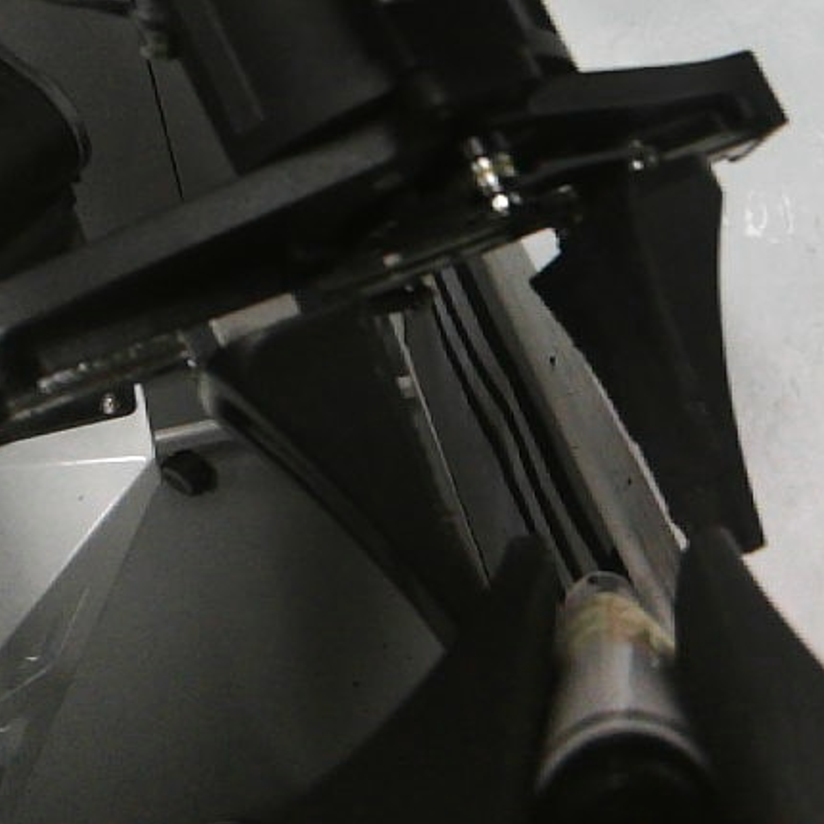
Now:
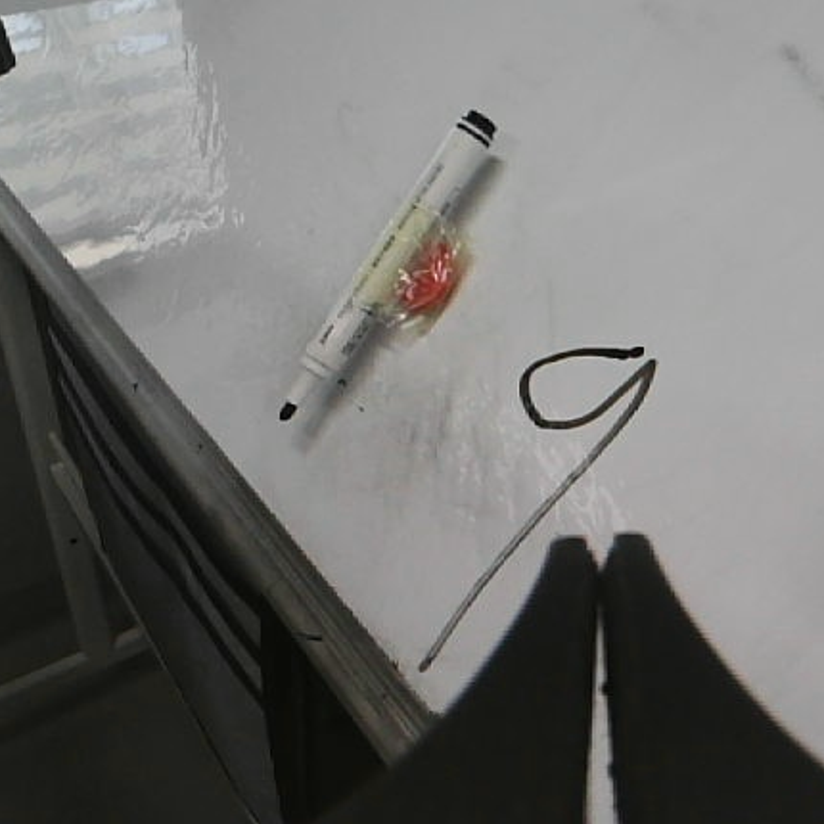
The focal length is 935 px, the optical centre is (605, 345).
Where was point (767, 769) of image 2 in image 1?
on the gripper
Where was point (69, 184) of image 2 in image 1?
hidden
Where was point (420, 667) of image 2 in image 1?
out of view
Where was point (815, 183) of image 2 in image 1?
out of view
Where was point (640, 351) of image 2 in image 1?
out of view
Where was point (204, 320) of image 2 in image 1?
hidden
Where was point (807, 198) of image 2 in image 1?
out of view
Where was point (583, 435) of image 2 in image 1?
out of view
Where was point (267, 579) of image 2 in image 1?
hidden
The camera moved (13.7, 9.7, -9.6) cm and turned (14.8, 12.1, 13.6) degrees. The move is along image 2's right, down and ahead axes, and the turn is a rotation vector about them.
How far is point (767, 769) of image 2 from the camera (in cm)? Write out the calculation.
In image 1: it moves with the camera, so can't triangulate
Depth ≈ 6.7 cm
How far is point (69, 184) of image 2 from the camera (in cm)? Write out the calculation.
In image 1: hidden, so can't triangulate
Depth ≈ 55.4 cm
